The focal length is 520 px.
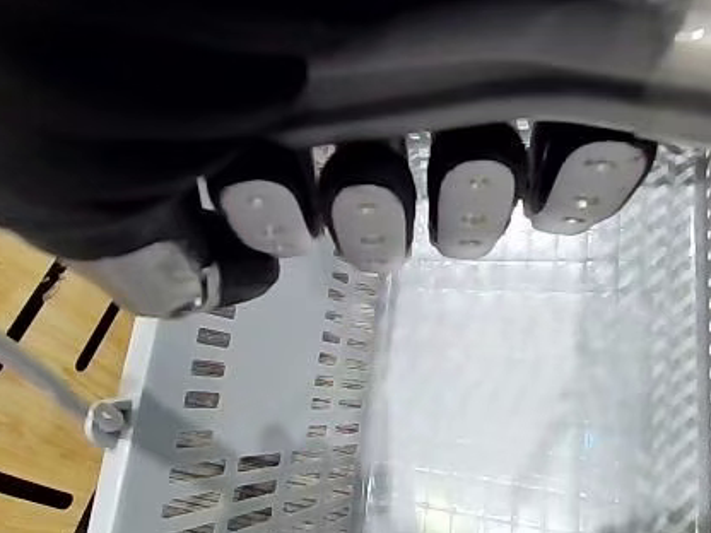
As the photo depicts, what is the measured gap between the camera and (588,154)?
0.08 m

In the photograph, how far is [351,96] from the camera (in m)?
0.06

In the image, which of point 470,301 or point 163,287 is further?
point 470,301

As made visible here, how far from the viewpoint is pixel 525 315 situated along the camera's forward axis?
0.33 m

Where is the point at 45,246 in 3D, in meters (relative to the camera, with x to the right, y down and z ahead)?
(-0.044, -0.003, 0.075)

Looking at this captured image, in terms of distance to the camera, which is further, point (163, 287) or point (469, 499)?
point (469, 499)

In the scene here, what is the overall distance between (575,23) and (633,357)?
296 millimetres

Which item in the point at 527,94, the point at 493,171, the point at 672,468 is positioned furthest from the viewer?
the point at 672,468

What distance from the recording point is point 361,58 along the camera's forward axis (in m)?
0.06

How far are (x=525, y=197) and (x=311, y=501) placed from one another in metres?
0.27

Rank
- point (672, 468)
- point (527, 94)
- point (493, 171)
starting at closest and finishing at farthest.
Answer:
point (527, 94) → point (493, 171) → point (672, 468)

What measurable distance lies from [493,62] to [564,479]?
31.1 cm

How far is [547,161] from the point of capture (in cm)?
8.5

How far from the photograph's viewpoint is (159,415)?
21.8 centimetres

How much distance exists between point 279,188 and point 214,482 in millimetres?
209

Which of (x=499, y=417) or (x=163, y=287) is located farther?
(x=499, y=417)

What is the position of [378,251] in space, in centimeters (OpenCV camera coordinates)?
(0.5, -0.3, 10.0)

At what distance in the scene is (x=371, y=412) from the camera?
14.10 inches

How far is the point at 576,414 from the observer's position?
31.0 cm

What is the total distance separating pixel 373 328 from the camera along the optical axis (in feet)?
1.20

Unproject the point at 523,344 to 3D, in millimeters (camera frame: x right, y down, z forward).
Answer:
(109, 50, 329)

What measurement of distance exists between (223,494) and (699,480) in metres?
0.25

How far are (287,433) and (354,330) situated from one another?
84 mm
